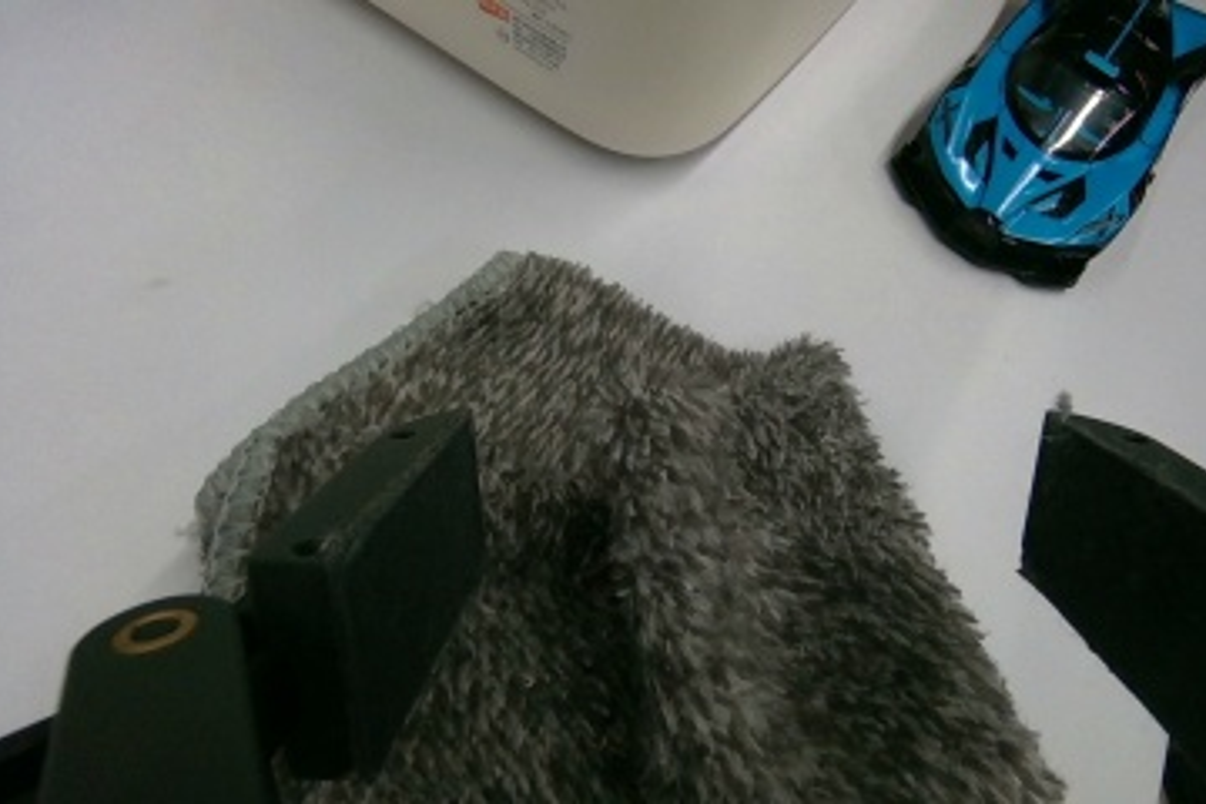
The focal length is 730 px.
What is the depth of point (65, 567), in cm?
13.9
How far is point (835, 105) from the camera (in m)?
0.237
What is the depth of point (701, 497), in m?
0.101
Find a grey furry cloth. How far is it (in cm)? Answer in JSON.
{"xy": [718, 644], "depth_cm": 9.3}
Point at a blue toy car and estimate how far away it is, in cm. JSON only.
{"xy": [1023, 169], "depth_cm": 21.1}
